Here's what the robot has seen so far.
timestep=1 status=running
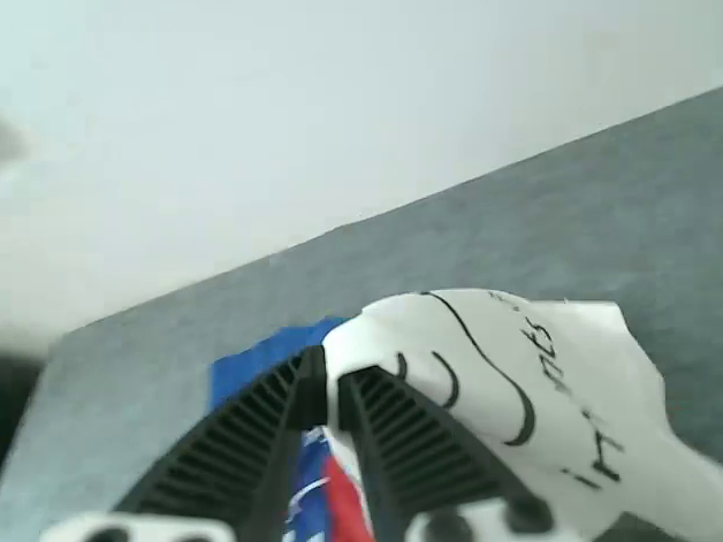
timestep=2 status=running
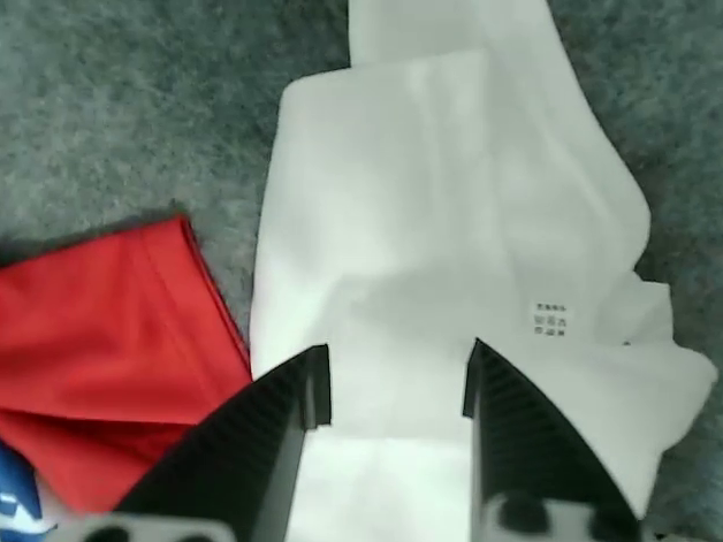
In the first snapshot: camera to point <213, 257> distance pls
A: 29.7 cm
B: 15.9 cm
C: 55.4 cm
C
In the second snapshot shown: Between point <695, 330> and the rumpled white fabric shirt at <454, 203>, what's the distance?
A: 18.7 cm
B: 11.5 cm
B
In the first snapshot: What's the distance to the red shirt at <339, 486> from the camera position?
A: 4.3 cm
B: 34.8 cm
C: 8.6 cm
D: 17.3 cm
B
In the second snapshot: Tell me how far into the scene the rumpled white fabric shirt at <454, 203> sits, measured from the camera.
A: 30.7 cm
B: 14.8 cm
B
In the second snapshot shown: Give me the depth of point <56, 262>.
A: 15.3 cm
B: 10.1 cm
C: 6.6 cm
A
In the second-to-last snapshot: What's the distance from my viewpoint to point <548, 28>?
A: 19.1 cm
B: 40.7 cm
B
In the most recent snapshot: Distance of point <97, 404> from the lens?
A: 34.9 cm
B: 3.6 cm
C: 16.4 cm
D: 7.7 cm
C
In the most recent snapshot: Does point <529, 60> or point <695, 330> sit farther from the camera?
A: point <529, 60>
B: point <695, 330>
B
